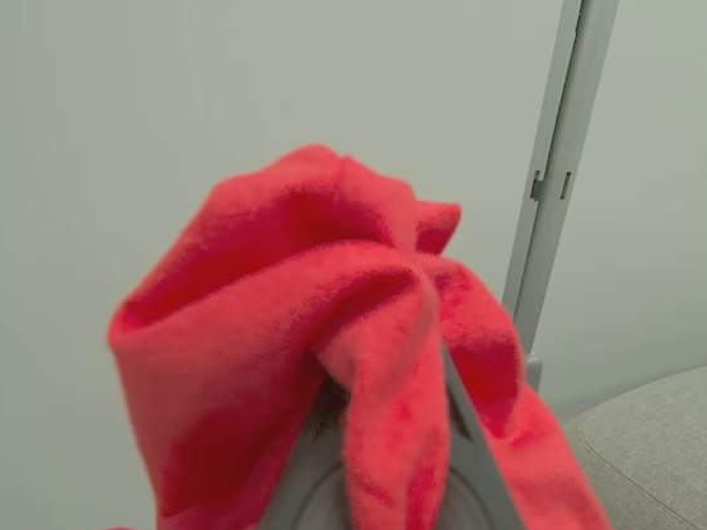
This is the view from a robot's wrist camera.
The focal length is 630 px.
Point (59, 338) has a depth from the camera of 52.8 cm.
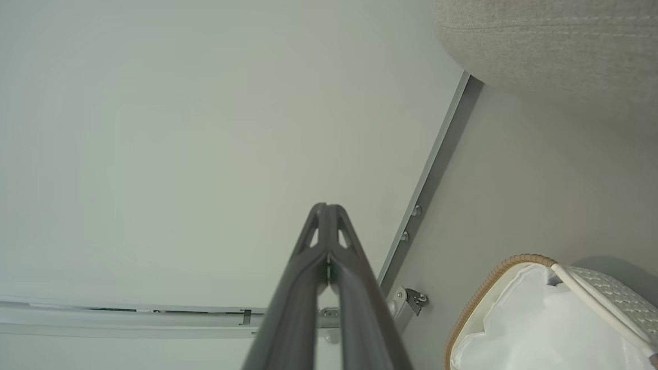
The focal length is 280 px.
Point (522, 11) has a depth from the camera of 19.5 cm.
